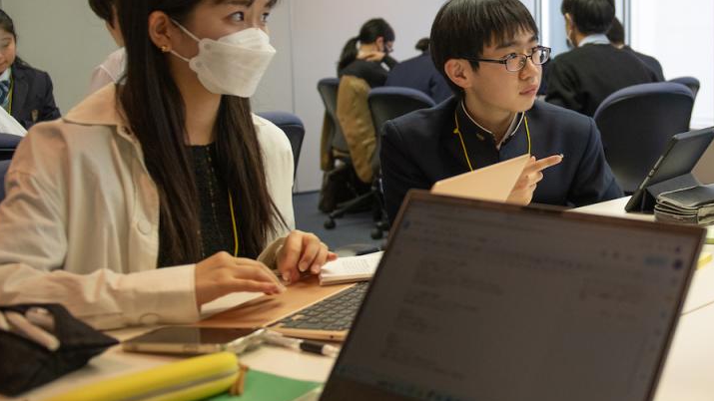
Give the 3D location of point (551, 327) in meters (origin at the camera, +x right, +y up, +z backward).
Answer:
(0.20, -0.13, -0.92)

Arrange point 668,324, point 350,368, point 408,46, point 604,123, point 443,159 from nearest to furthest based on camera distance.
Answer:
point 668,324 < point 350,368 < point 443,159 < point 604,123 < point 408,46

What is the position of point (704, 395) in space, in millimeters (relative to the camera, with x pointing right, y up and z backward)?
(439, -246, -1141)

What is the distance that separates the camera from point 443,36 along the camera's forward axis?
253cm

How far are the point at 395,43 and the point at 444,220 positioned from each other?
6771mm

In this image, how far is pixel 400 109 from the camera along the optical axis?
518 centimetres

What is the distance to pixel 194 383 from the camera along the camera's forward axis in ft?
3.63

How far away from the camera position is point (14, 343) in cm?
119

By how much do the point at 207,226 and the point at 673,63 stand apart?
18.1 feet

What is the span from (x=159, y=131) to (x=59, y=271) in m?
0.37

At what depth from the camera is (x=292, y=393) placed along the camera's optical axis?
3.71 feet

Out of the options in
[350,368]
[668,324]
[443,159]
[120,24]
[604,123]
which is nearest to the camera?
[668,324]

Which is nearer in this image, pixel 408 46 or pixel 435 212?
pixel 435 212

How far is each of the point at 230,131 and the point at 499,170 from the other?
2.04 feet

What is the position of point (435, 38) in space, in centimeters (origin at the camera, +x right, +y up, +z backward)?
(22, 46, -257)

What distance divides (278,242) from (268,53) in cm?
40

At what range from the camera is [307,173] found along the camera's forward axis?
24.3 feet

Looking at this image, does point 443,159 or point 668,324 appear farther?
point 443,159

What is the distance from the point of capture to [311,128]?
734 cm

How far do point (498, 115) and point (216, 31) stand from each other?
0.96 metres

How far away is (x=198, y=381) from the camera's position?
111cm

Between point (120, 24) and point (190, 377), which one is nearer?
point (190, 377)

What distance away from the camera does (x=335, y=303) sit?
154 cm
